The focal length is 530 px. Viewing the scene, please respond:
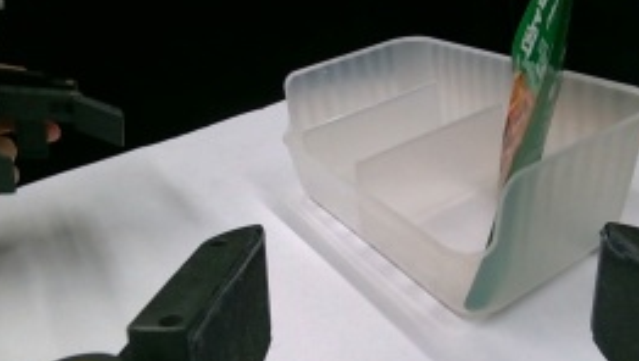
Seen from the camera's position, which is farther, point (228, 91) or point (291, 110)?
point (228, 91)

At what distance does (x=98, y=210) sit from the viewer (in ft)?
1.545

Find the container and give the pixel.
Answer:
[589, 135]

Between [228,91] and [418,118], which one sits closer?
[418,118]

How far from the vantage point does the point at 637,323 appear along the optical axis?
0.257 ft

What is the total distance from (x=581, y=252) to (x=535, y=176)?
93mm

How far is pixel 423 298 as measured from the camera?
30.3 centimetres

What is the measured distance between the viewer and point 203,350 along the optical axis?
0.227ft

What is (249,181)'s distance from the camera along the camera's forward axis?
472 millimetres

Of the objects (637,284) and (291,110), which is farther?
(291,110)

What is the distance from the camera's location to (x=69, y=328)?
0.344m

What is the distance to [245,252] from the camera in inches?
3.48

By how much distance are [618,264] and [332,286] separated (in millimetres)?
254

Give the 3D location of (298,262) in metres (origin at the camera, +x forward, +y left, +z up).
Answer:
(0.359, 0.013, -0.055)

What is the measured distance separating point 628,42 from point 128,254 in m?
1.565

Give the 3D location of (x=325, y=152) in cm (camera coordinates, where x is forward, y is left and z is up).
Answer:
(39.8, -0.6, 2.0)

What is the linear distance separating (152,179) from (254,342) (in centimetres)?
44.3

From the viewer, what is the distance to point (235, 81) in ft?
4.404
